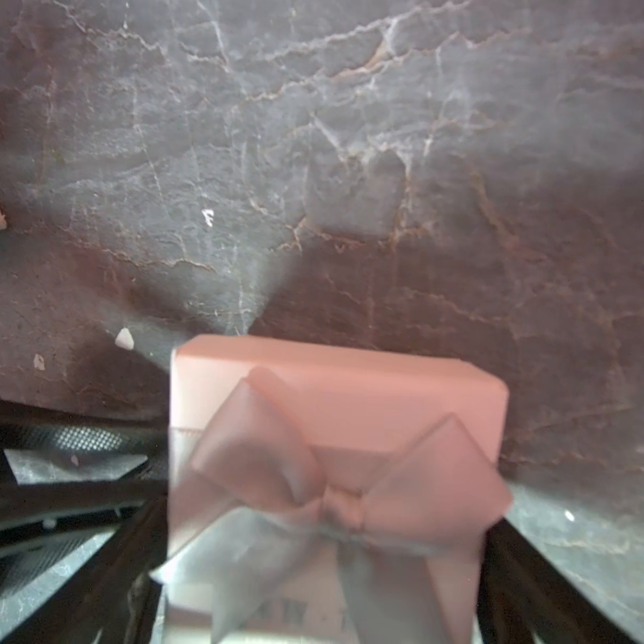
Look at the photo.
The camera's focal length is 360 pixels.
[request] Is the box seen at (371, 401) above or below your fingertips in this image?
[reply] The box seen at (371, 401) appears above the fingertips in the image.
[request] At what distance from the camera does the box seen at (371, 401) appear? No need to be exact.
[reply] The camera is 7 cm from the box seen at (371, 401).
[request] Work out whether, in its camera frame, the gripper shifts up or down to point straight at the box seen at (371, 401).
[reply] Up, toward the box seen at (371, 401).
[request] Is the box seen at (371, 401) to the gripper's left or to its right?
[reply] The answer is right.
